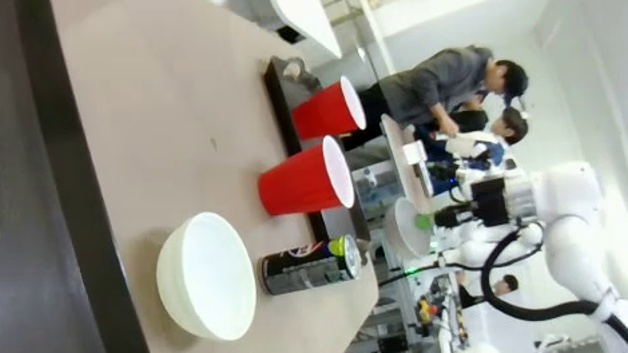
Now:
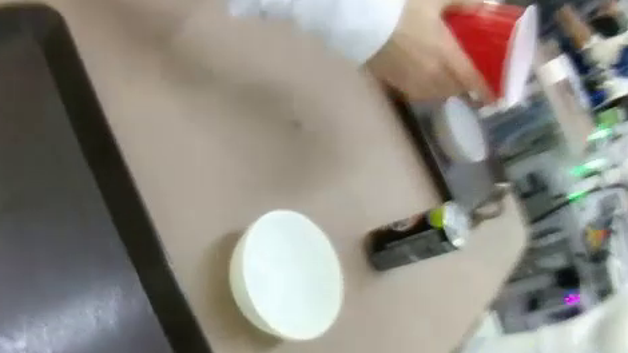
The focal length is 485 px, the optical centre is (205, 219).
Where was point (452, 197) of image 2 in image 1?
[330, 238]
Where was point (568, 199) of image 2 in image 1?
[405, 273]
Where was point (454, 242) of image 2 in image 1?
[352, 272]
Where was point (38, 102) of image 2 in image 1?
[2, 51]
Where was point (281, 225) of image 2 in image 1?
[211, 226]
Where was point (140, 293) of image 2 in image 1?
[75, 272]
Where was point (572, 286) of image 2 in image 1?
out of view
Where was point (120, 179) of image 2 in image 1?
[76, 148]
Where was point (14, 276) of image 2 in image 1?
out of view
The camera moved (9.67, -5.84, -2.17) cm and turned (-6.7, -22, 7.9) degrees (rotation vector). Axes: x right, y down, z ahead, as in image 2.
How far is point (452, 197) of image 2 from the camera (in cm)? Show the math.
Same point in image 1: (330, 238)
Lens distortion: too large to triangulate
Estimated depth ~ 61.6 cm
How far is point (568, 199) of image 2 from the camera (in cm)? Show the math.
Same point in image 1: (405, 273)
Lens distortion: too large to triangulate
Estimated depth ~ 133.3 cm
